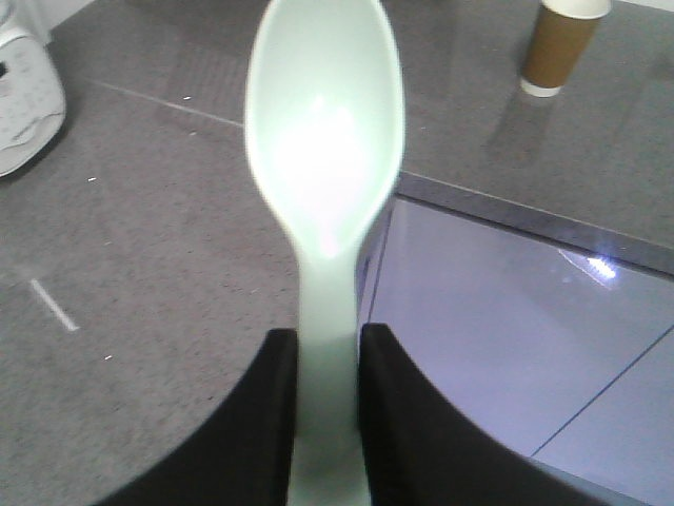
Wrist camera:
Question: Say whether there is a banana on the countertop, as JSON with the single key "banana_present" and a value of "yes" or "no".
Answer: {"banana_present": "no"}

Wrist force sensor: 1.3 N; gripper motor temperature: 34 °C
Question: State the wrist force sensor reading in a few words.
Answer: 1.3 N

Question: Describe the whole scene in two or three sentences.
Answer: A pale green spoon is held upright in front of the camera, with dark gripper fingers on either side of its handle. Behind it is a speckled dark grey countertop with a shiny metallic recess that looks like a sink. A brown and white cup stands near the top right, and part of a white rounded object shows at the top left.

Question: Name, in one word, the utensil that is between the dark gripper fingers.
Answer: Spoon

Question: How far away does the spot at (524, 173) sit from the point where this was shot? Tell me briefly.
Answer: Its depth is about 66.6 cm.

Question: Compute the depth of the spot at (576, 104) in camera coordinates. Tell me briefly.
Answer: About 76.0 cm.

